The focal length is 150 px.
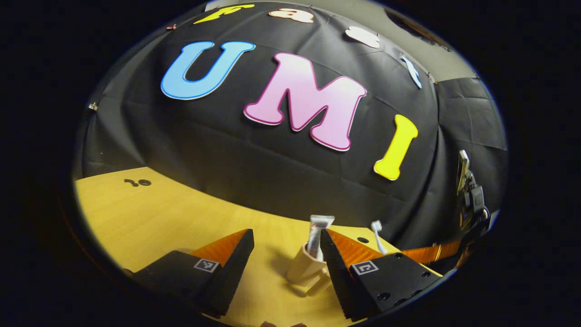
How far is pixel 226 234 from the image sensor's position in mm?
297

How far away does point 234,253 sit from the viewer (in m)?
0.092

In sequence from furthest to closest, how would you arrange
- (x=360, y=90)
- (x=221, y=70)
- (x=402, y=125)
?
(x=402, y=125) > (x=360, y=90) > (x=221, y=70)

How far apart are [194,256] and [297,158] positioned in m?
0.413

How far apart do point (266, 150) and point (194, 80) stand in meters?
0.388

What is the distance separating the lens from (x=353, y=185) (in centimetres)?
51.1

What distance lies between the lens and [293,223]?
481 millimetres

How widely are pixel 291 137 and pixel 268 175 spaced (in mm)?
154

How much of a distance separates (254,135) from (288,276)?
0.424 metres

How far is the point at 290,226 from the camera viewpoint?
0.450 m

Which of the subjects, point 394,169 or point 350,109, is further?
point 394,169

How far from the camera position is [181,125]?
36.5 cm

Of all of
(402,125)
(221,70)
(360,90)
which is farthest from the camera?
(402,125)

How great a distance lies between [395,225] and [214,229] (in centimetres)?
87.3

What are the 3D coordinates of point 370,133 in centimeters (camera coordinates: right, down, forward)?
(30.0, -14.4, 47.8)

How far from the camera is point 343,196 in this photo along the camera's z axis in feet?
1.692

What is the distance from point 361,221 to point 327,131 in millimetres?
476

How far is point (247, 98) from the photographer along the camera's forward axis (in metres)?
0.382

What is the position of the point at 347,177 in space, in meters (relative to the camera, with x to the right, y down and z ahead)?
(0.203, 0.045, 0.500)

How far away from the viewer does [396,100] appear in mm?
458

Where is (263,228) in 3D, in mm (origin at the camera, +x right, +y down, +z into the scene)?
(-84, 207, 392)

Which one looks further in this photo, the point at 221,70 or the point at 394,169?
the point at 394,169
